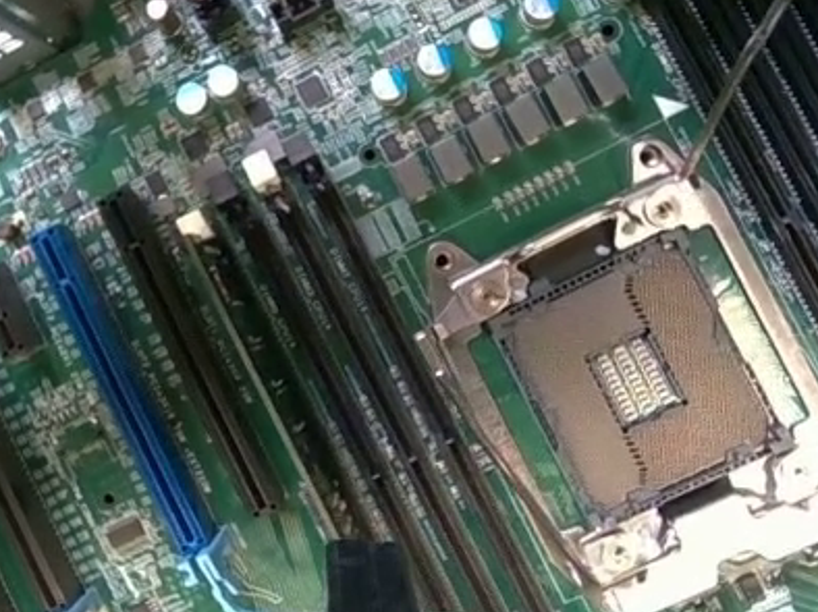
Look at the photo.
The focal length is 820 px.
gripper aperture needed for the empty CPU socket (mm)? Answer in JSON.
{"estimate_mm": 49}

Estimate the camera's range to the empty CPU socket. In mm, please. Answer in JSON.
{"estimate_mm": 202}

